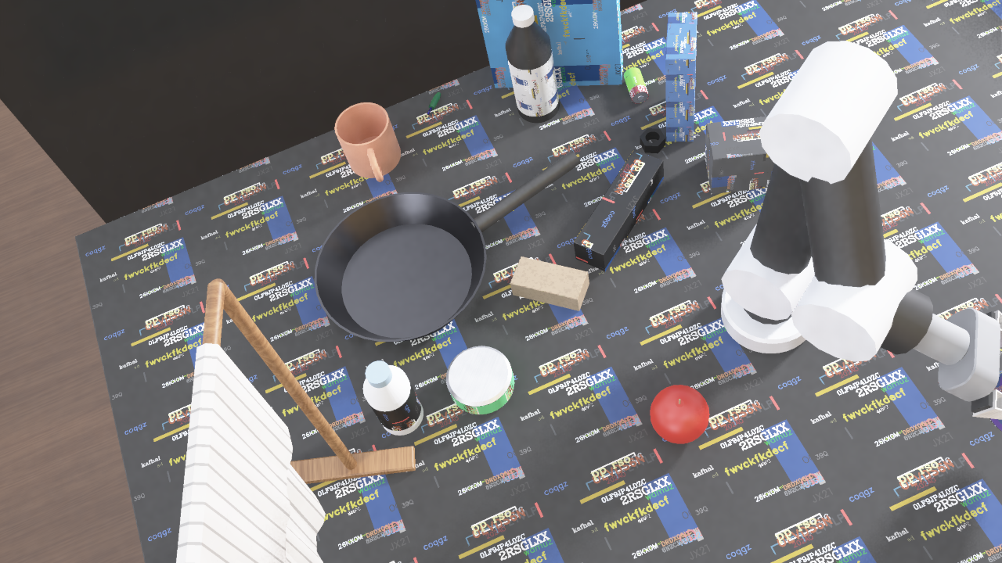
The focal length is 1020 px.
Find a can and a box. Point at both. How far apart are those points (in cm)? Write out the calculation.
Can: at (480, 380), depth ≈ 129.4 cm
Box: at (618, 210), depth ≈ 138.5 cm
Difference across the image ≈ 29.0 cm
Depth difference = 138.5 - 129.4 = 9.1 cm
Total distance = √(difference across the image² + depth difference²) = √(29.0² + 9.1²) = 30.4 cm
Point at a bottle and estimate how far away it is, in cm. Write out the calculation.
Pixel: (392, 398)
Edges: (372, 408), (411, 386)
Span in the image = √((411 - 372)² + (408 - 386)²) = 45 px
Real span ≈ 5.4 cm
Depth = focal length × real span / span in the image = 1020 × 5.4 / 45 = 122.4 cm
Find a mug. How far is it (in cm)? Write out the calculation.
Pixel: (365, 130)
Edges: (353, 105), (383, 174)
Span in the image = √((383 - 353)² + (174 - 105)²) = 75 px
Real span ≈ 11.3 cm
Depth = focal length × real span / span in the image = 1020 × 11.3 / 75 = 153.7 cm
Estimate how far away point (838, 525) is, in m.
1.171
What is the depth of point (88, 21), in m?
1.479
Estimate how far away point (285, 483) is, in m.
0.987
